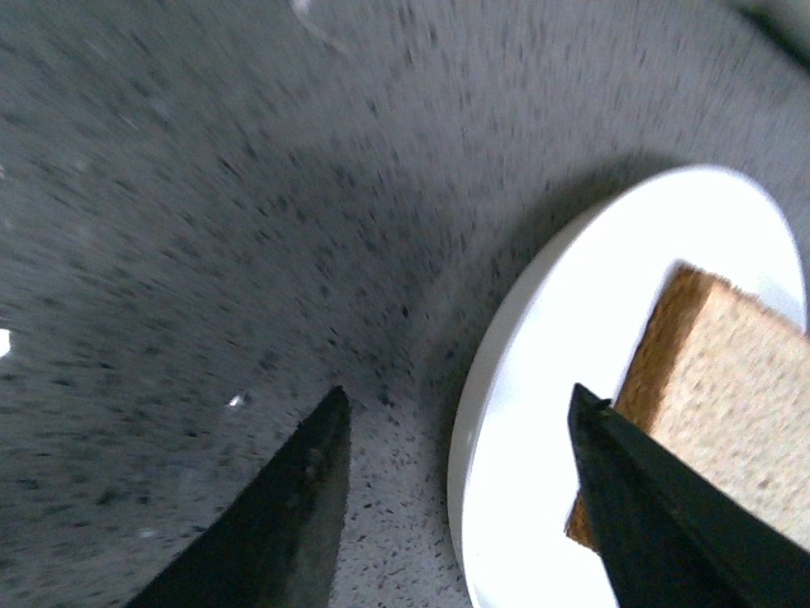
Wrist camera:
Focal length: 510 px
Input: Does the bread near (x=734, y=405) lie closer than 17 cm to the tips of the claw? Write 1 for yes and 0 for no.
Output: 1
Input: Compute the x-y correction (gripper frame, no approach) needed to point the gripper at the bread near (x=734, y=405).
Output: right by 10.5 cm, then down by 4.9 cm
